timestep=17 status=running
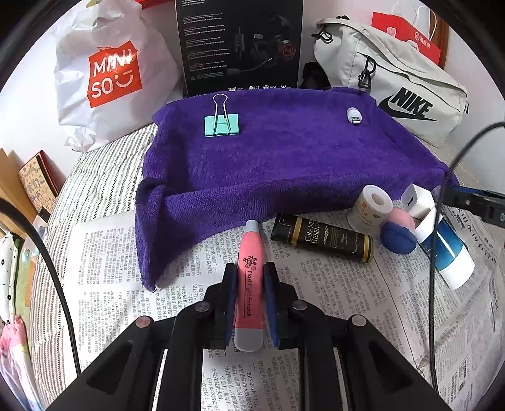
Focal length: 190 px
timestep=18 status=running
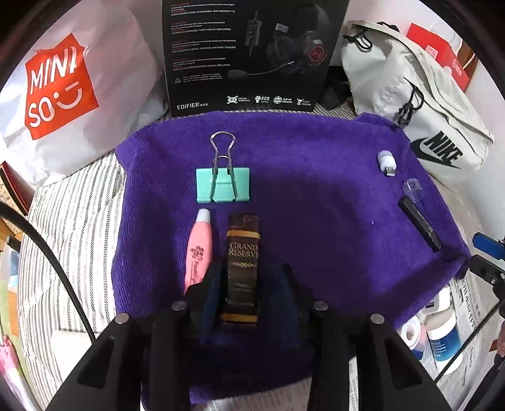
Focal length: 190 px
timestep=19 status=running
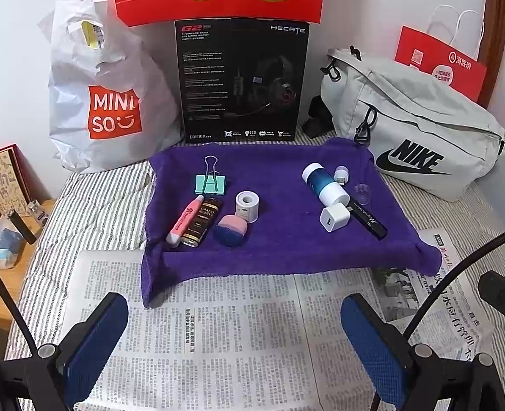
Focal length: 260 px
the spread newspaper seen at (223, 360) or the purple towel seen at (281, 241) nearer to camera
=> The spread newspaper
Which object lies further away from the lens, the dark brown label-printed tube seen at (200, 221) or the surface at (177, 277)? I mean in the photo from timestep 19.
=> The dark brown label-printed tube seen at (200, 221)
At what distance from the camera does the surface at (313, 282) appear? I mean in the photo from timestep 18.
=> About 12.8 cm
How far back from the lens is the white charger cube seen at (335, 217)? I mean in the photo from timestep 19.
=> About 31.5 cm
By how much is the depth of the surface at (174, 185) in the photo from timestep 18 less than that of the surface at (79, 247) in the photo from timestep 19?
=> 14.5 cm
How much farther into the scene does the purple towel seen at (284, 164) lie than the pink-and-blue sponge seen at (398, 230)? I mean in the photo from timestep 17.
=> About 6.3 cm
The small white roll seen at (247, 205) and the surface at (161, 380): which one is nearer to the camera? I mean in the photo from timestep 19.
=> The surface at (161, 380)
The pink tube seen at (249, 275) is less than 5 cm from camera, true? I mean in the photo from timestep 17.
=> No
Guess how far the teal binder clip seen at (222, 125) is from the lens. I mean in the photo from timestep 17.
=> About 21.2 cm
